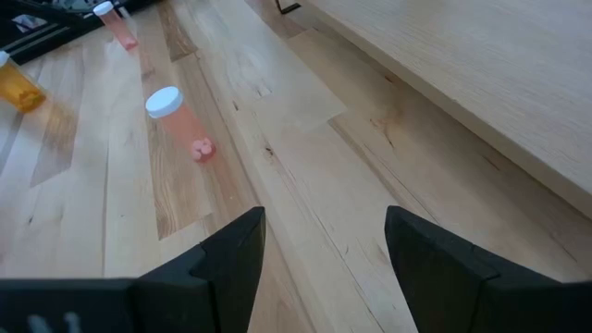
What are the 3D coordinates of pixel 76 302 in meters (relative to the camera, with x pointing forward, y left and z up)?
(0.035, 0.027, -0.016)

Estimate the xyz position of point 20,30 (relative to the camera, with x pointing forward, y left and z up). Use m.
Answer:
(0.566, 0.531, 0.260)

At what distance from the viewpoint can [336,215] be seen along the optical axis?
192mm

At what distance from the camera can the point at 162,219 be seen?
0.231m

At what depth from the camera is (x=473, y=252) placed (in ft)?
0.229

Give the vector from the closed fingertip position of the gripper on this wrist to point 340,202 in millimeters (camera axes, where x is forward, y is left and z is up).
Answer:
(88, -16, -5)

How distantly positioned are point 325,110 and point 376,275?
0.143 meters

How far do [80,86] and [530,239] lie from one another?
0.542 metres

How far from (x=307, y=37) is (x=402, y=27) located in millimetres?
146

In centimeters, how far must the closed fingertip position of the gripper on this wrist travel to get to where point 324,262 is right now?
7.6

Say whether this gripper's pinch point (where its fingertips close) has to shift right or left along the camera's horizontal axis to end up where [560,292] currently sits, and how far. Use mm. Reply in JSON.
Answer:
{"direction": "right", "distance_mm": 26}

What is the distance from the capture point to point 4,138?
1.289ft

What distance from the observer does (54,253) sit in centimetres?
24.0

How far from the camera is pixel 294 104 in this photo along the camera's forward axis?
27.3 centimetres

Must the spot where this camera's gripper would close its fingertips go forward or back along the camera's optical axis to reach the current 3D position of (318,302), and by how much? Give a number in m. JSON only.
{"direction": "forward", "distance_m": 0.053}

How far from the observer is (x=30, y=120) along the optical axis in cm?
40.6

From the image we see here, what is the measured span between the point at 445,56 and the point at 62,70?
58.0 centimetres

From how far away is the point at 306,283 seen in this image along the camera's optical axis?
0.170 m

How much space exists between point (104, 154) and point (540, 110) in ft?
1.185

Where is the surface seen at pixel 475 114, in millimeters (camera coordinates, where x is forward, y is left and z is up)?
(155, -91, 27)

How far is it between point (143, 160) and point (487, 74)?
283 millimetres

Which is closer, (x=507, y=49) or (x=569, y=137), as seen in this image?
(x=569, y=137)

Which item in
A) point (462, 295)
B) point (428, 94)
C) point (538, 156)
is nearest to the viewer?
point (462, 295)

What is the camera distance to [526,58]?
0.548 ft

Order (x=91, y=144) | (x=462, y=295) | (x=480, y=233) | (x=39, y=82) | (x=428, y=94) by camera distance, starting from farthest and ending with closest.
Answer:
(x=39, y=82)
(x=91, y=144)
(x=428, y=94)
(x=480, y=233)
(x=462, y=295)

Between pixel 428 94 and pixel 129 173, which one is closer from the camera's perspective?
pixel 428 94

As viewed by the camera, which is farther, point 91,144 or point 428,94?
point 91,144
